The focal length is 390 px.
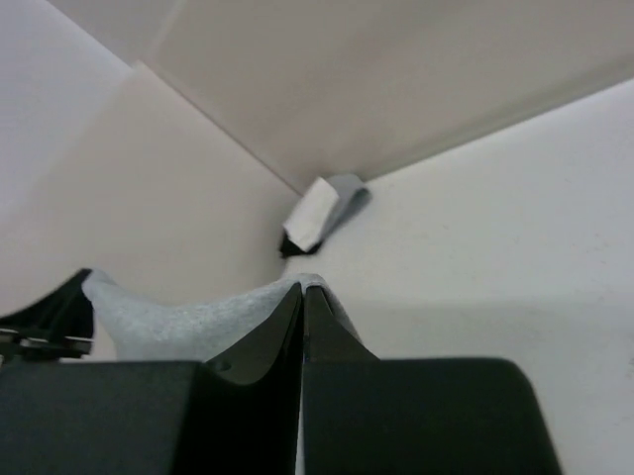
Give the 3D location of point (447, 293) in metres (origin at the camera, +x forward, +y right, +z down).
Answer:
(0.600, 0.198, 0.081)

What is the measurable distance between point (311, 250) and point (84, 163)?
53.1cm

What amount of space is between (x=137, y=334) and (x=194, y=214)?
71.4 centimetres

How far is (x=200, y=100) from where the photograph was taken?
3.166 ft

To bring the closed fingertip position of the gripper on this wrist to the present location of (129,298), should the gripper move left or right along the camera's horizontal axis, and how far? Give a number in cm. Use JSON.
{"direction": "left", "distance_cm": 13.2}

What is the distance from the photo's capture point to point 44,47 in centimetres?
78.3

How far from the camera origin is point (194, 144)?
3.162ft

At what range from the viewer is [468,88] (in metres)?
0.693

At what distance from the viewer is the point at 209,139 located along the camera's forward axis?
0.993 metres

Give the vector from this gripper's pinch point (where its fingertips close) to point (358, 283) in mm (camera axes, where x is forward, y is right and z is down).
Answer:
(627, 83, 65)

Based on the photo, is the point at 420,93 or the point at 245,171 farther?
the point at 245,171

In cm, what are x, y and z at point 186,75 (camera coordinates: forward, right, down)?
(90.8, -31.0, -38.8)

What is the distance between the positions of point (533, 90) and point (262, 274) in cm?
72.4

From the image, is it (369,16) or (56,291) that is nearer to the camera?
(56,291)

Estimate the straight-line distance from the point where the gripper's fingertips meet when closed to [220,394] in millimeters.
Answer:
109

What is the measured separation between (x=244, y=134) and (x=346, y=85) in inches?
13.63

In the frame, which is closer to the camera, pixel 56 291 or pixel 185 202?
pixel 56 291

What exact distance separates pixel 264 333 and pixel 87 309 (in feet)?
1.450

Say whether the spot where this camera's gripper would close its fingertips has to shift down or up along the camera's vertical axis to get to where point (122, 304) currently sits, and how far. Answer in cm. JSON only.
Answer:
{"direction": "down", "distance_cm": 2.7}

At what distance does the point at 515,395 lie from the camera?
32 millimetres

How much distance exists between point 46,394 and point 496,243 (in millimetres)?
621

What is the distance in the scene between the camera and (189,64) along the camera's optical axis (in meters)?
0.873

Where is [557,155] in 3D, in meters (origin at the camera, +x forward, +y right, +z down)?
(0.589, 0.364, -0.130)

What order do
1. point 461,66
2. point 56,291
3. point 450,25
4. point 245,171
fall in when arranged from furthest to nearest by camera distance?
point 245,171
point 461,66
point 450,25
point 56,291

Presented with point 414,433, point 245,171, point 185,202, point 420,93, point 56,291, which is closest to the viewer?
point 414,433

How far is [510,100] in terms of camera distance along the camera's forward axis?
2.242 ft

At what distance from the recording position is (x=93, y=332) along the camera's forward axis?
0.455m
